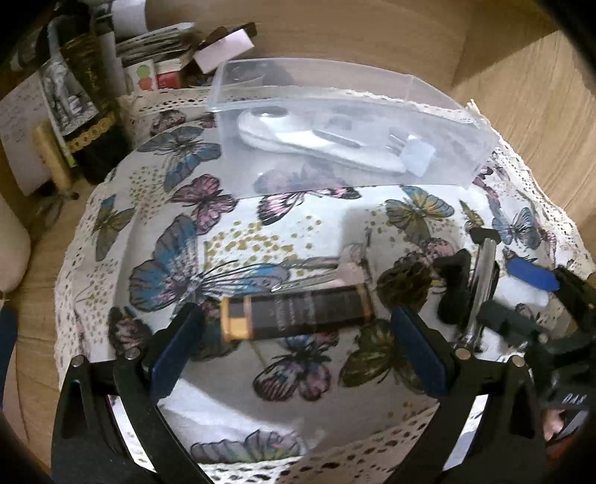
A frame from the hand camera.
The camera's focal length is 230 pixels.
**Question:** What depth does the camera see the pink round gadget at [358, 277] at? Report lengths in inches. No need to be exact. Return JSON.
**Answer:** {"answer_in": null}

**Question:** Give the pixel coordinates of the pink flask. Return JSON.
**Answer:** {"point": null}

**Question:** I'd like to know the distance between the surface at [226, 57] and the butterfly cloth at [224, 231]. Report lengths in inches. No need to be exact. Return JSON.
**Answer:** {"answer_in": 9}

